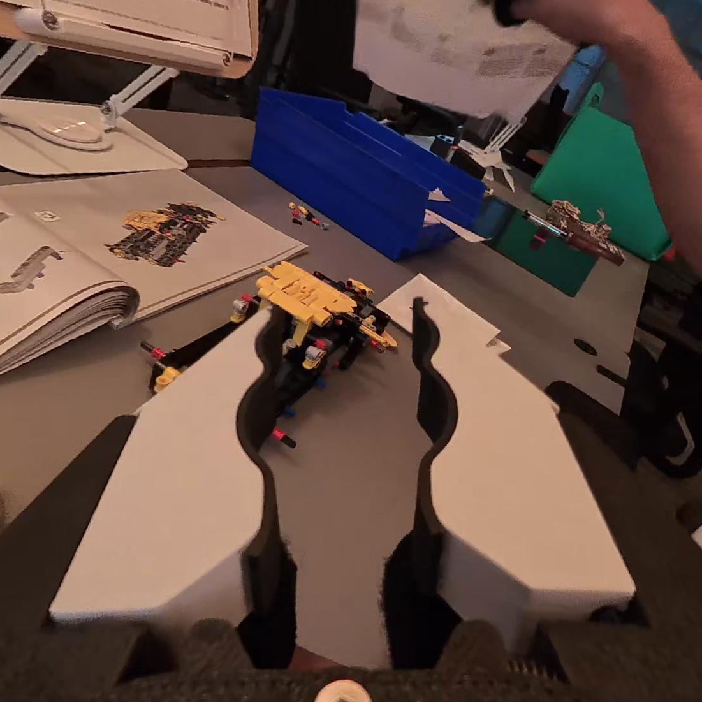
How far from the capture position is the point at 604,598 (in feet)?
0.208

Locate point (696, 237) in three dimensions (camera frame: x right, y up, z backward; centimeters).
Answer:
(31.3, 10.1, -46.4)

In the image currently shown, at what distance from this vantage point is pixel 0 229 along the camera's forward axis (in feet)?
1.107

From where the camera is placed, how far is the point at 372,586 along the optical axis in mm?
277

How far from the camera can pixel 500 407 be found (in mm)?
95

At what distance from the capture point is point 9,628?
0.060 m

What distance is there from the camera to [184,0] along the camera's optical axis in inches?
20.13

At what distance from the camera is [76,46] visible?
1.446 feet

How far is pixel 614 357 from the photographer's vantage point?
2.306 ft

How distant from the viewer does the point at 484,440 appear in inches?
3.43

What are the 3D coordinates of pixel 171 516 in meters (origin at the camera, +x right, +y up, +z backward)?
(-0.026, -0.024, -0.074)
